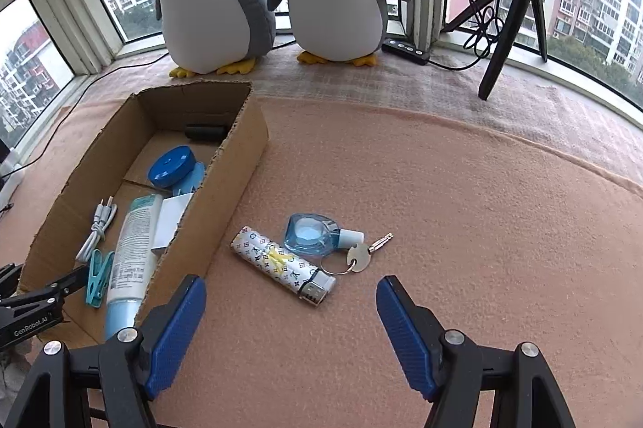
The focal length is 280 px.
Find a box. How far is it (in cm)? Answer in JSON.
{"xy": [147, 126], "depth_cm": 30.4}
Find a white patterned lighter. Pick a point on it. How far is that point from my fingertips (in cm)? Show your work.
Where the fingertips would meet: at (292, 282), depth ≈ 12.9 cm
White patterned lighter: at (284, 267), depth ≈ 19.5 cm
Ahead = object depth − fingertip depth = 19.5 − 12.9 = 6.6 cm
Right of the fingertips ≈ -0.5 cm
Down from the fingertips ≈ 0.8 cm
Total distance = √(ahead² + right² + down²) = √(6.6² + (-0.5)² + 0.8²) = 6.7 cm
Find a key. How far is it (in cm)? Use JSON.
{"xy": [361, 253], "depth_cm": 19.3}
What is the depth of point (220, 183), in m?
0.197
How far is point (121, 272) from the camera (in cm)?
18.3
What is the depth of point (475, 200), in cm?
20.3
